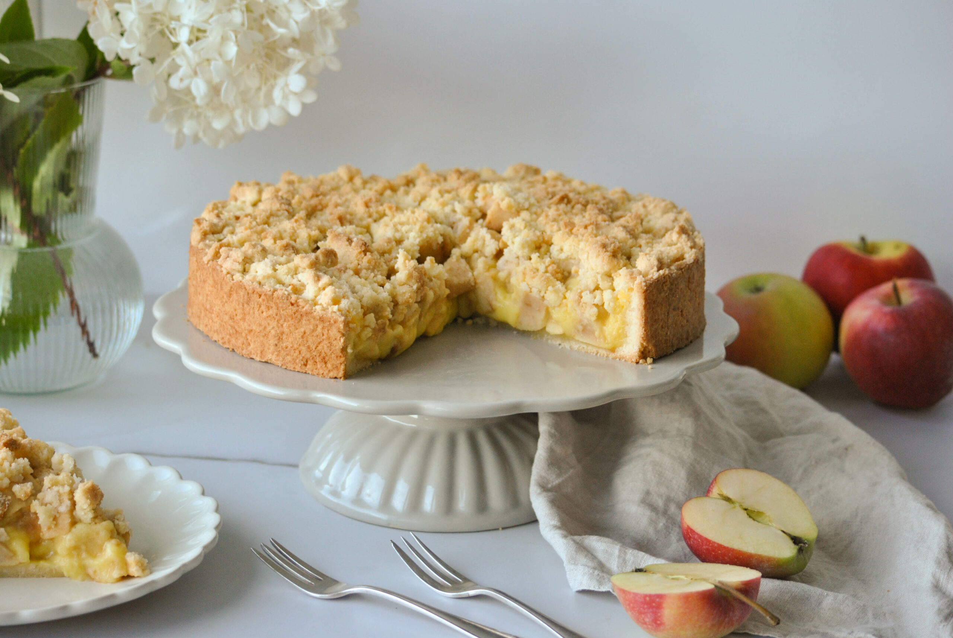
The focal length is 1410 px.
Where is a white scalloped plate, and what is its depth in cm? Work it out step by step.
Position in the image: (453, 371)
Edge pixels: (152, 338), (720, 362)
Span in pixels = sqrt((720 - 152)**2 + (362 - 338)**2) = 569 px
Real span ~ 27.8 cm
Depth = focal length * real span / span in pixels = 1410 * 27.8 / 569 = 68.9 cm
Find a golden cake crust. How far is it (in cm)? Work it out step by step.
Position in the image: (439, 264)
Edge pixels: (191, 268), (703, 264)
Span in pixels = sqrt((703 - 191)**2 + (268 - 264)**2) = 512 px
Real span ~ 26.9 cm
Depth = focal length * real span / span in pixels = 1410 * 26.9 / 512 = 74.1 cm
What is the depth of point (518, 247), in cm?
75.0
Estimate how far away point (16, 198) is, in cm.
81.0
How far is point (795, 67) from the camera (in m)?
0.986
